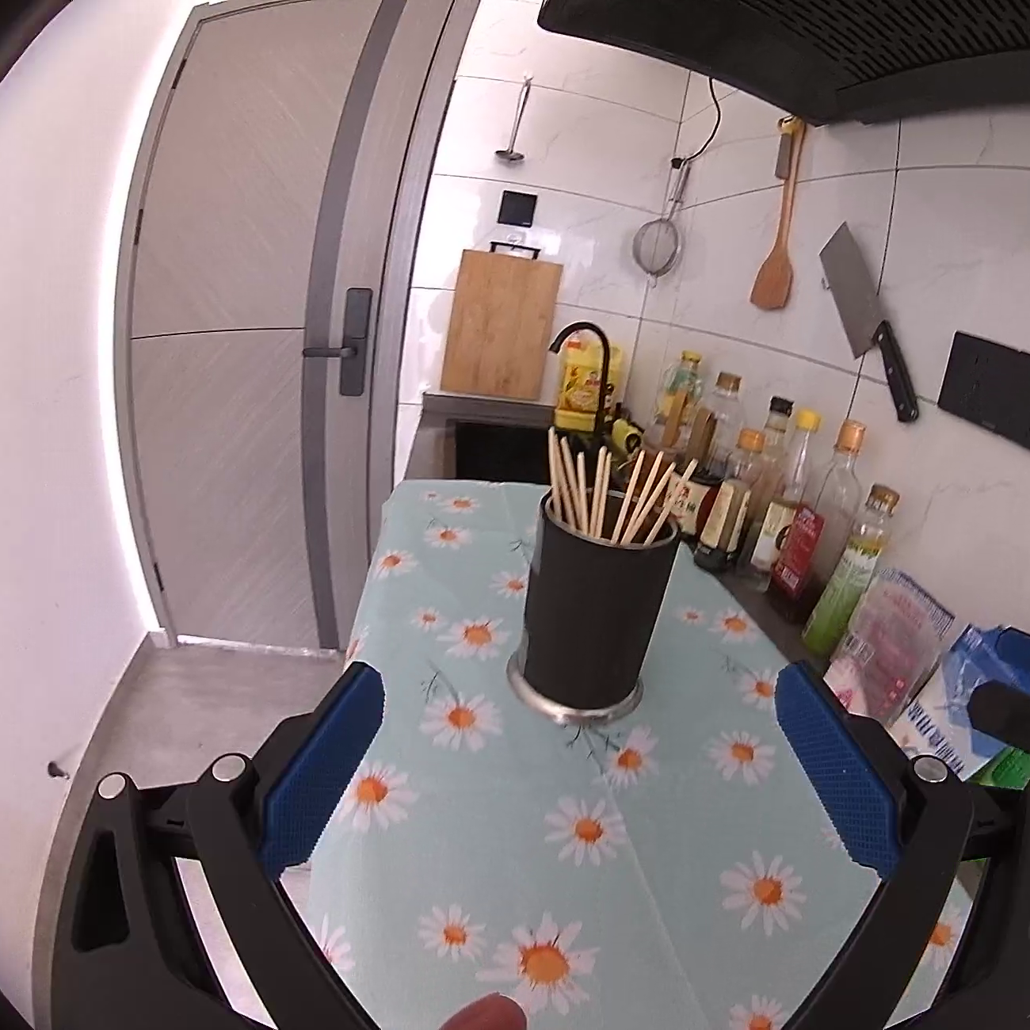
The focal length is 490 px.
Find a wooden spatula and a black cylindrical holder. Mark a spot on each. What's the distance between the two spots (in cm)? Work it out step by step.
Wooden spatula: at (771, 291), depth ≈ 67.6 cm
Black cylindrical holder: at (595, 595), depth ≈ 33.0 cm
Difference across the image ≈ 51.7 cm
Depth difference = 67.6 - 33.0 = 34.6 cm
Total distance = √(difference across the image² + depth difference²) = √(51.7² + 34.6²) = 62.2 cm
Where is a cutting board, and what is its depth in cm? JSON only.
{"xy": [502, 302], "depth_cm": 109.0}
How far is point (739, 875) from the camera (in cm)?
25.9
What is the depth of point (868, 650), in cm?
39.6
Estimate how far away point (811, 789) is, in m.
0.33
